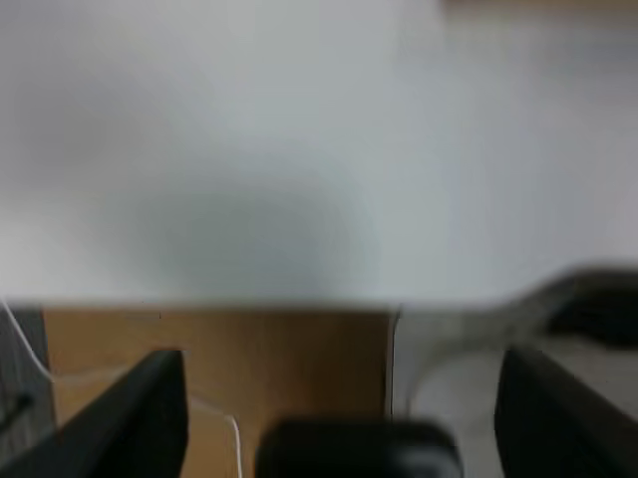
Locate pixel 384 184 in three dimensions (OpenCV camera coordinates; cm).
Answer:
(3.3, -2.6, 30.3)

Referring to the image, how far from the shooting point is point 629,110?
0.29m

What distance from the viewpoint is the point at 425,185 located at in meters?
0.30

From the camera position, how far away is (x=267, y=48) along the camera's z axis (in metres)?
0.29

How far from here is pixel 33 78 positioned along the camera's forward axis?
0.982 feet

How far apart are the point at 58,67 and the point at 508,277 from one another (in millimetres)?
247

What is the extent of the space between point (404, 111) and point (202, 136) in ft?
0.33

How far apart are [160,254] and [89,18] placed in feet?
0.39

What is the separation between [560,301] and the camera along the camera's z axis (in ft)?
1.02

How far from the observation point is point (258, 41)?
0.955 feet

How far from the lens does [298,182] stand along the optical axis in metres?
0.30

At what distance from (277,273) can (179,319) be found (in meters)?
0.06

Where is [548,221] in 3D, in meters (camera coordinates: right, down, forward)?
(0.115, -0.007, 0.303)

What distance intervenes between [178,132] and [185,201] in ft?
0.11

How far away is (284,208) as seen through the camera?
1.010 feet

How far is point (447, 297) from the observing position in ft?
1.03

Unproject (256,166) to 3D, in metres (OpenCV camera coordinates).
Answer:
(-0.031, -0.035, 0.304)

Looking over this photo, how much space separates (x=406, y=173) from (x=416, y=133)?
0.78 inches
